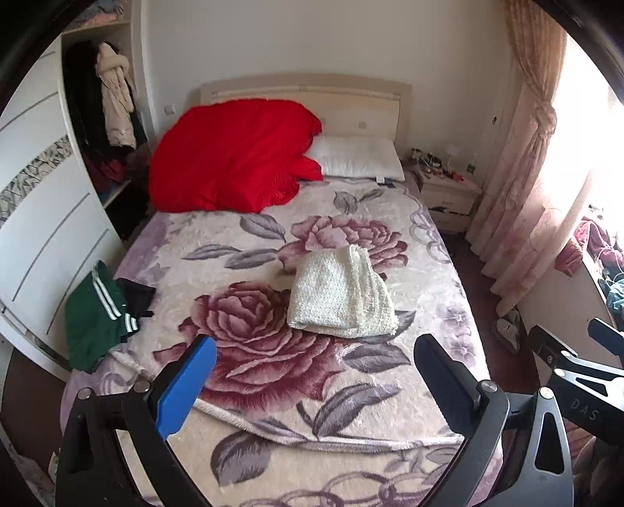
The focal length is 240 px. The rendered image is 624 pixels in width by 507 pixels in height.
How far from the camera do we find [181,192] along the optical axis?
94.2cm

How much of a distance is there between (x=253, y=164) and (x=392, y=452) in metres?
1.104

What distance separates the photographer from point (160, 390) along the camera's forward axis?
0.067 metres

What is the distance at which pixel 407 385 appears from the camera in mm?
504

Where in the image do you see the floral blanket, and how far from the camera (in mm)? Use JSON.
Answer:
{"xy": [250, 394], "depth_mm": 486}

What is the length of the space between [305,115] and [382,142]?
0.487 meters

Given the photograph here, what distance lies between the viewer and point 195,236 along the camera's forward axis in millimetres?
871

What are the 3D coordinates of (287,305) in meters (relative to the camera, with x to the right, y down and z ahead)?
(-0.073, 0.119, 0.678)

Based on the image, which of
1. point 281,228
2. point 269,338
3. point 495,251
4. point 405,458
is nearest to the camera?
point 405,458

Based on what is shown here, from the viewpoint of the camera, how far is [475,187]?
1.276m

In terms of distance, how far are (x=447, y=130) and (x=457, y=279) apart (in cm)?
119.6

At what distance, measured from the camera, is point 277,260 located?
80.3 centimetres

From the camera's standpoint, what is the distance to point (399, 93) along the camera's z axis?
1.132m

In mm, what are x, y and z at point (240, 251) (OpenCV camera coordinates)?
(-255, -43, 820)

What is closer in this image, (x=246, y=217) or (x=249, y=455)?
(x=249, y=455)

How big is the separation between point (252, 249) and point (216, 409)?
0.550 metres

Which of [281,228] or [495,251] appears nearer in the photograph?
[281,228]

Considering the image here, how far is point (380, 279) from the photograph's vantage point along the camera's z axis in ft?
2.060
